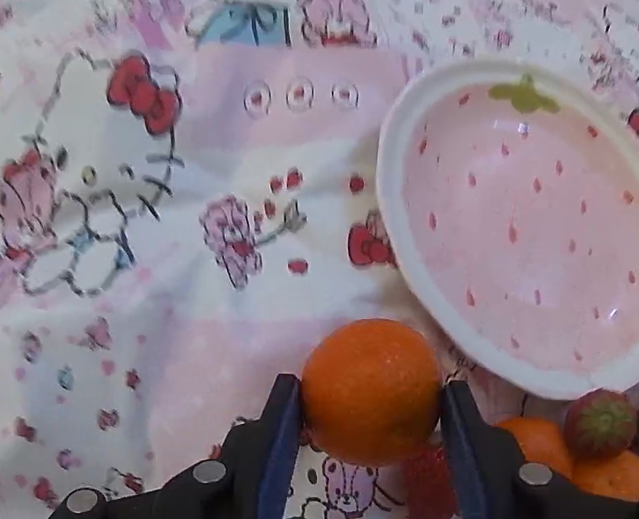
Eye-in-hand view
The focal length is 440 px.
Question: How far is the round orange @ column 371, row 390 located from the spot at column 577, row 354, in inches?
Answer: 5.7 inches

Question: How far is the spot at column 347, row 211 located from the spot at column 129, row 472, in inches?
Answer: 5.7 inches

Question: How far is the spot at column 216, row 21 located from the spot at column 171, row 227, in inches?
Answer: 4.8 inches

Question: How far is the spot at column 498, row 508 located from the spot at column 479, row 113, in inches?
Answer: 8.7 inches

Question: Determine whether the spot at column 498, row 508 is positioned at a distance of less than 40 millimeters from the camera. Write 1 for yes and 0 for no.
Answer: 0

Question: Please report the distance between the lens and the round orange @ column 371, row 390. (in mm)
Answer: 103 millimeters

